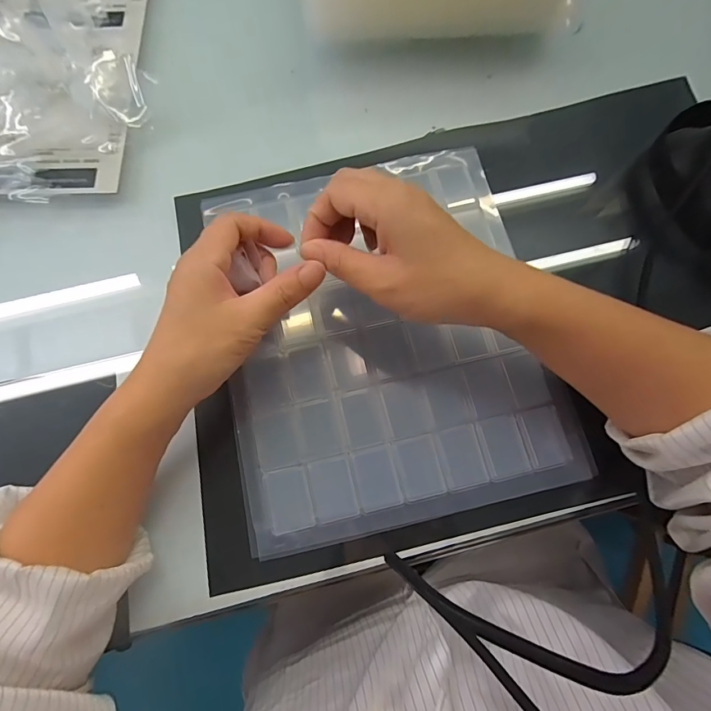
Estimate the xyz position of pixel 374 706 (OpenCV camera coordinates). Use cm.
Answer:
(1.0, 19.0, 21.4)

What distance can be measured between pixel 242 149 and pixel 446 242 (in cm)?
31.9

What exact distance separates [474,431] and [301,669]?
0.688ft

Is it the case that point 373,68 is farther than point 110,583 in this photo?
Yes

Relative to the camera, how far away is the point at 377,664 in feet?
0.77

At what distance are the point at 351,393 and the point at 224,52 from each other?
0.37 m

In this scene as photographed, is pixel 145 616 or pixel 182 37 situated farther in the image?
pixel 182 37

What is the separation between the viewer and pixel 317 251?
0.787 feet

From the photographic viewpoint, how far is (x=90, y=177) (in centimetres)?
33.8

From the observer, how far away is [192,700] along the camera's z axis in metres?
0.34

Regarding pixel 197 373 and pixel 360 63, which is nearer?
pixel 197 373

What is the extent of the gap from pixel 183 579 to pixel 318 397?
151 millimetres

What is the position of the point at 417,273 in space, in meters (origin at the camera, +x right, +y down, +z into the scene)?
(0.033, -0.043, 0.213)

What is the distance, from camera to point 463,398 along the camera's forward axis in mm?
290

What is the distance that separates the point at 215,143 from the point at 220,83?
0.186ft

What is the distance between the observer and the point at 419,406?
0.946ft

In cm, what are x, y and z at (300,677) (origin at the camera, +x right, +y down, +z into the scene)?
(-3.8, 22.2, 27.1)

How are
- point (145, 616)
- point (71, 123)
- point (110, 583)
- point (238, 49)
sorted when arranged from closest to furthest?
point (110, 583)
point (145, 616)
point (71, 123)
point (238, 49)

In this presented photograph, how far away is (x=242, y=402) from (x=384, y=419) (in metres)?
0.10

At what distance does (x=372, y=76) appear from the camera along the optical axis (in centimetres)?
43.0

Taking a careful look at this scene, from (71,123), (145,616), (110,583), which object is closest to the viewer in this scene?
(110,583)

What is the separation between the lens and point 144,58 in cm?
37.2

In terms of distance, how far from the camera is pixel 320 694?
240 millimetres
